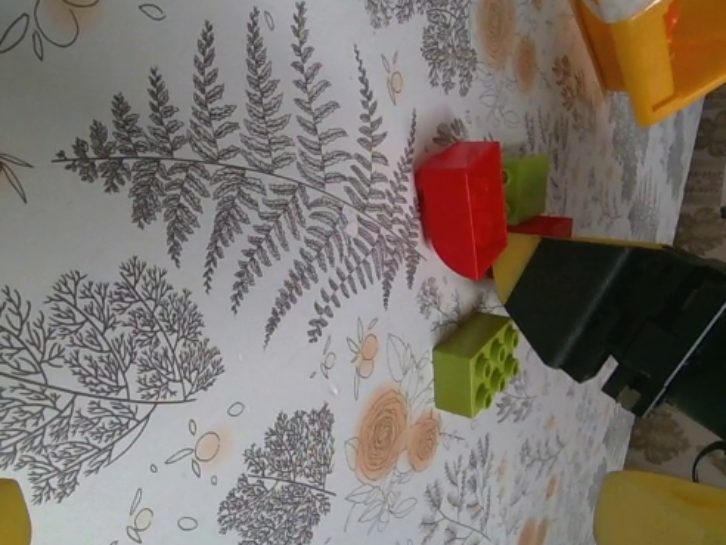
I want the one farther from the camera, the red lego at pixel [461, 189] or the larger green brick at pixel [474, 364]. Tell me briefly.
The larger green brick, it's more distant.
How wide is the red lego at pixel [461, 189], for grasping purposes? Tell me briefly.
About 3.6 centimetres.
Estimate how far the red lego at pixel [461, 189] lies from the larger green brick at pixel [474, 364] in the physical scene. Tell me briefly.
8.3 centimetres
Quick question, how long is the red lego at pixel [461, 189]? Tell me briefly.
Best guess, 5.3 centimetres.
